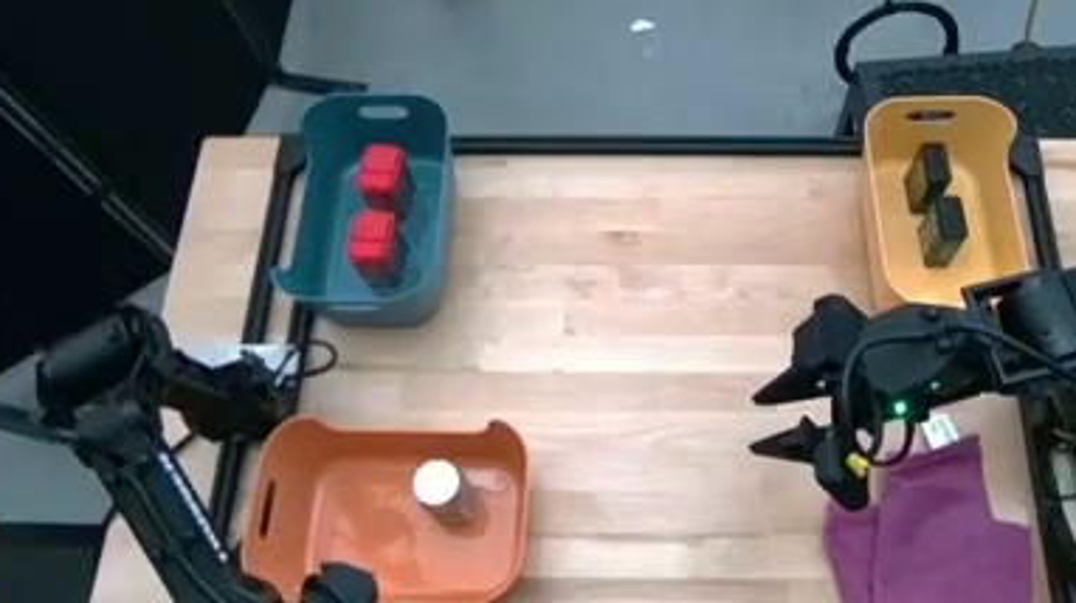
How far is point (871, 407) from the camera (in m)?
0.690
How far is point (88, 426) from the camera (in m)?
0.606
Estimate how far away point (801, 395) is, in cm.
77.8
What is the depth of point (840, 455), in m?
0.659
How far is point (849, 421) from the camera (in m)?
0.701
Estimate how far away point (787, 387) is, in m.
0.771
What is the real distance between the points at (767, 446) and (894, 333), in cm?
18.1
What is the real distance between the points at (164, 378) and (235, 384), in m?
0.240
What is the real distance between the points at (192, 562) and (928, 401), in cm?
53.4
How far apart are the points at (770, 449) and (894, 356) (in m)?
0.177
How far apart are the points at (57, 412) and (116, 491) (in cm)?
7.5
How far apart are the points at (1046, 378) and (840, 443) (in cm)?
15.0
